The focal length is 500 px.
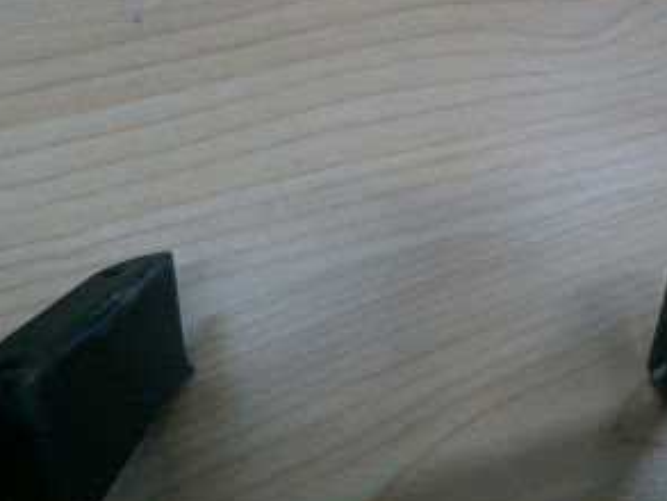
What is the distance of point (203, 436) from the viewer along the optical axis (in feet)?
0.30

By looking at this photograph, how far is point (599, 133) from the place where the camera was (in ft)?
0.38

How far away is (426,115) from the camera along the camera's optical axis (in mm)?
122

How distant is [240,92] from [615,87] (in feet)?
0.32

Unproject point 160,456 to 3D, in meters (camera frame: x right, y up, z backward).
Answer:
(-0.031, -0.038, -0.092)

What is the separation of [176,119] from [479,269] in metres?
0.08

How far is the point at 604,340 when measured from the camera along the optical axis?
95 mm

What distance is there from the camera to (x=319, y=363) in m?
0.10

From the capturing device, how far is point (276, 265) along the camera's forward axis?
10.7 centimetres

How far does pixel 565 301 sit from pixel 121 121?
0.368 feet

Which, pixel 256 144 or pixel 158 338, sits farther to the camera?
pixel 256 144

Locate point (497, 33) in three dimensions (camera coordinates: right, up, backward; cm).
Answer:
(4.5, 6.0, -13.3)

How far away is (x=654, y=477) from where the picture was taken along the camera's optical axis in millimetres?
84

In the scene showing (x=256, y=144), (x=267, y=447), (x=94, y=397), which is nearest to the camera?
(x=94, y=397)

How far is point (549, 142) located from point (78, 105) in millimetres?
117

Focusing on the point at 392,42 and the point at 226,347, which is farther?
the point at 392,42

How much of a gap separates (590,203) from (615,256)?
1.3 cm

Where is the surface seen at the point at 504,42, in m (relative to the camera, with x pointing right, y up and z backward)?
(0.046, 0.056, -0.131)

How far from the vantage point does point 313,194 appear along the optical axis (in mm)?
114

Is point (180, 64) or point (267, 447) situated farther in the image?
point (180, 64)

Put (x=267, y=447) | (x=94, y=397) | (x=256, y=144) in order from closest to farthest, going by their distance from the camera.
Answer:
(x=94, y=397), (x=267, y=447), (x=256, y=144)

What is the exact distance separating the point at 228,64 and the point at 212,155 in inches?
1.15

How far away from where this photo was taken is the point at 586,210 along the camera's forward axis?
108 millimetres
